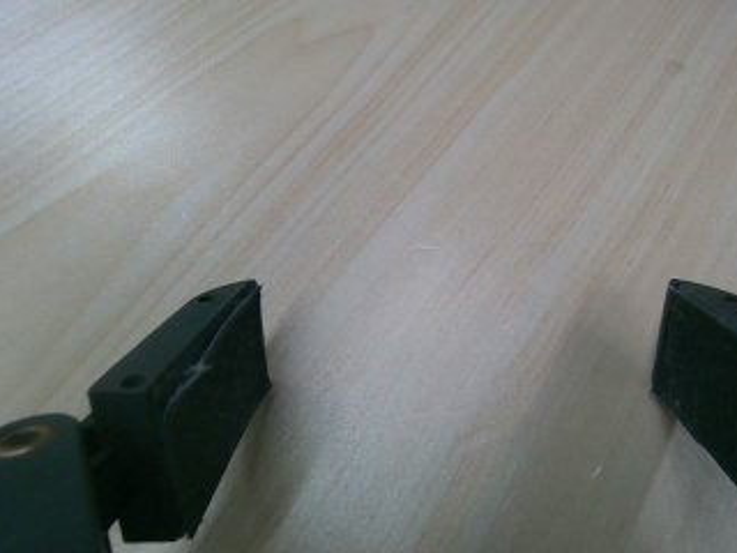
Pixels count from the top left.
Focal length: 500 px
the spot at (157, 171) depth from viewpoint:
13.8 cm
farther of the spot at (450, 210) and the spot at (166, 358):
the spot at (450, 210)
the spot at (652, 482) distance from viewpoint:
9.2 cm
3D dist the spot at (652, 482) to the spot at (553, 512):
2.1 cm
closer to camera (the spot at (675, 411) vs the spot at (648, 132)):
the spot at (675, 411)
